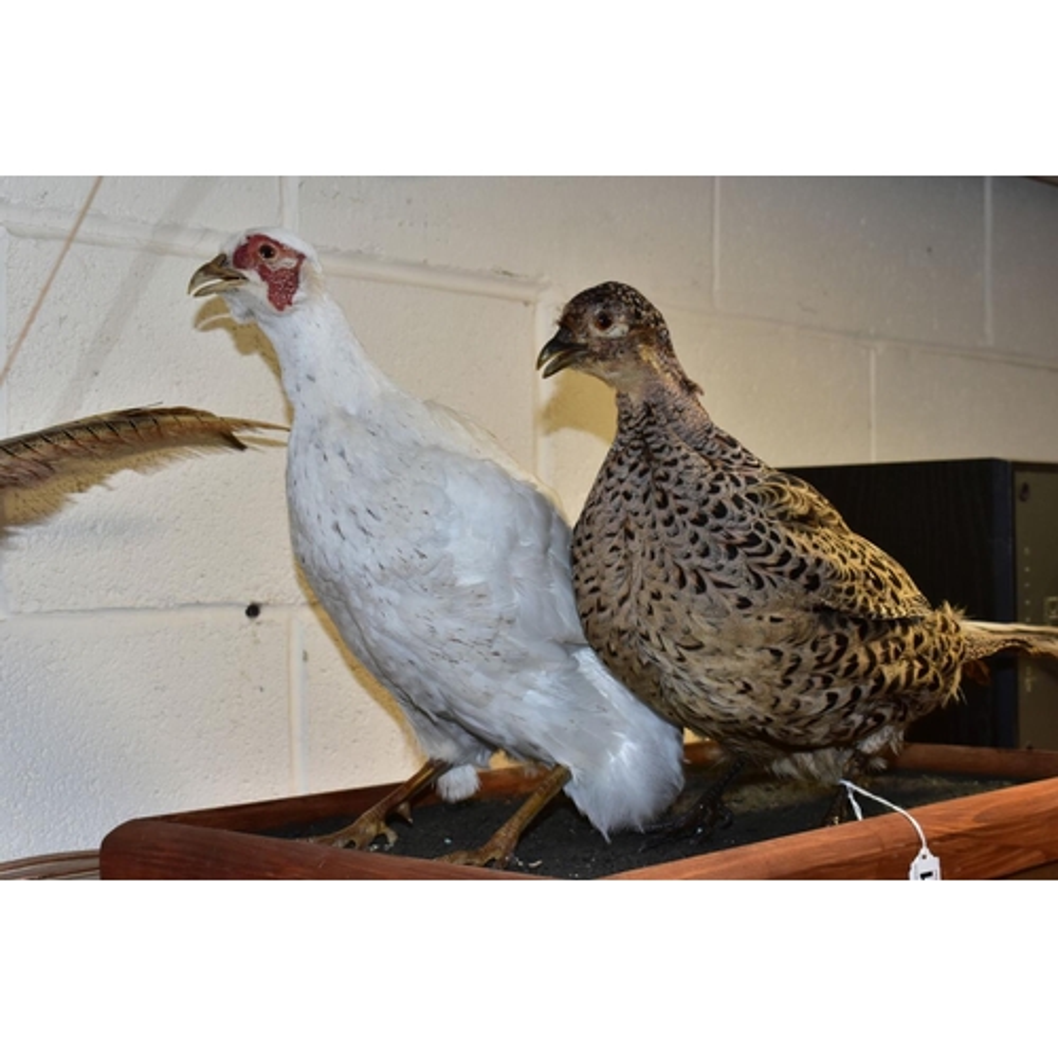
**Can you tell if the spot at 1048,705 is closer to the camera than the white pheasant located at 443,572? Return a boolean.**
False

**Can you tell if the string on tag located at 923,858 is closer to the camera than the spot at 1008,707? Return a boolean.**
True

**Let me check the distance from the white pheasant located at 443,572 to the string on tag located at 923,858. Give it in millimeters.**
roughly 333 mm

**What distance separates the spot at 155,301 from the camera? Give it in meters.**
It's roughly 1.481 m from the lens.

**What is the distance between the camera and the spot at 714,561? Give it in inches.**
Approximately 51.6 in.

